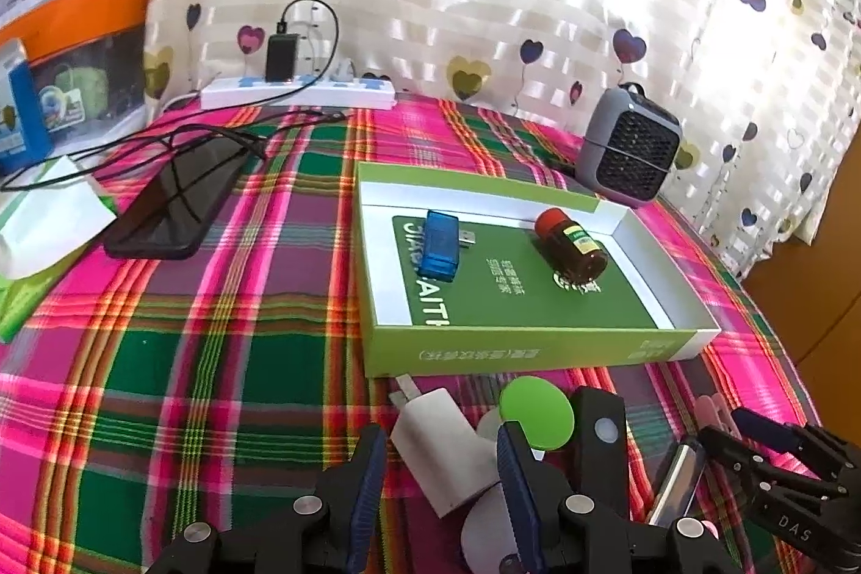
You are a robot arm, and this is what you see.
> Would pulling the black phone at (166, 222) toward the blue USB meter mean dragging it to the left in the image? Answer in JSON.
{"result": "no"}
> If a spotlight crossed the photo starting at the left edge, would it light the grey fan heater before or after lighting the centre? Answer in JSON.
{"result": "after"}
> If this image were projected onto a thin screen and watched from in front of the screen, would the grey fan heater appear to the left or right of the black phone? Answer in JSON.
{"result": "right"}
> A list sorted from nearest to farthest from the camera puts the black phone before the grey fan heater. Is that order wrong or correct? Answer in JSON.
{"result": "correct"}
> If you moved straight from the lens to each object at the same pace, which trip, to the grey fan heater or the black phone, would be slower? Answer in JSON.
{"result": "the grey fan heater"}
